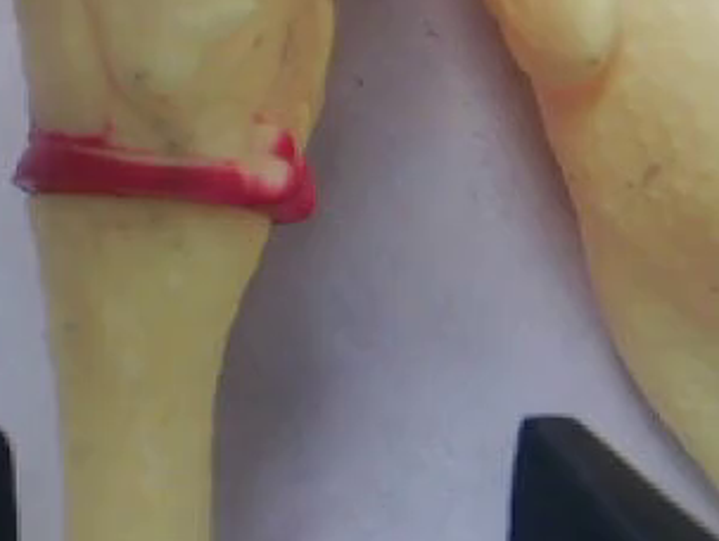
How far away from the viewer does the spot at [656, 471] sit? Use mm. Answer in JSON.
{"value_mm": 251}
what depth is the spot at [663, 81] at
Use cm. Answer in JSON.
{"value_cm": 19.2}
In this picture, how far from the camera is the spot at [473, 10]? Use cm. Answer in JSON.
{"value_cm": 24.9}
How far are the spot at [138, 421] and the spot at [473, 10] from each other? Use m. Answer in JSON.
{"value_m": 0.117}
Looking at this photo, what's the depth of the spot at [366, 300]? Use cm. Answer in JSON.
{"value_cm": 24.5}
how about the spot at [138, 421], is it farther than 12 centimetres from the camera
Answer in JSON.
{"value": true}
